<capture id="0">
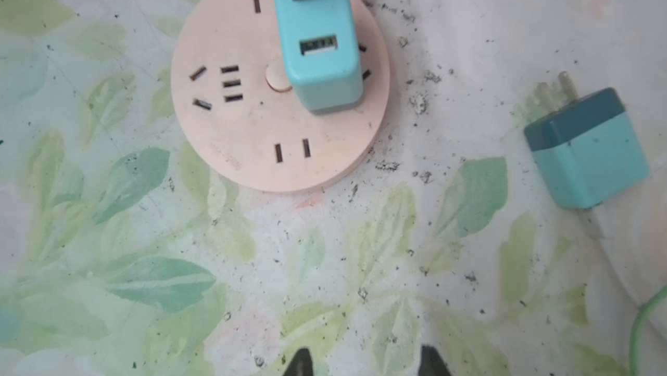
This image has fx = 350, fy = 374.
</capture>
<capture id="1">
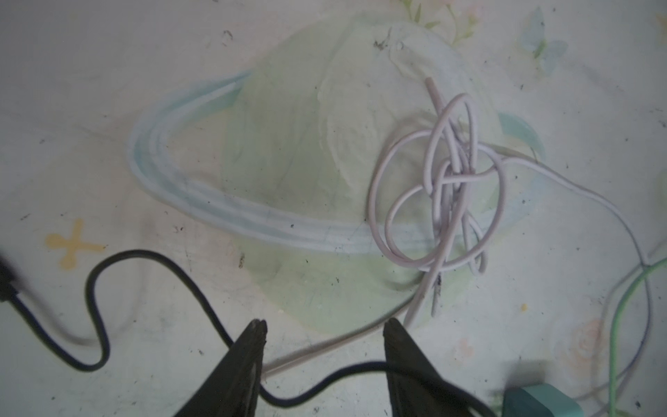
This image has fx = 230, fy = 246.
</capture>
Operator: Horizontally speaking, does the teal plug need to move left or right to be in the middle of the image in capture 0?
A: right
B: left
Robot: B
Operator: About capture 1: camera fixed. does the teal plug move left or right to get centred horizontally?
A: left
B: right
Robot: A
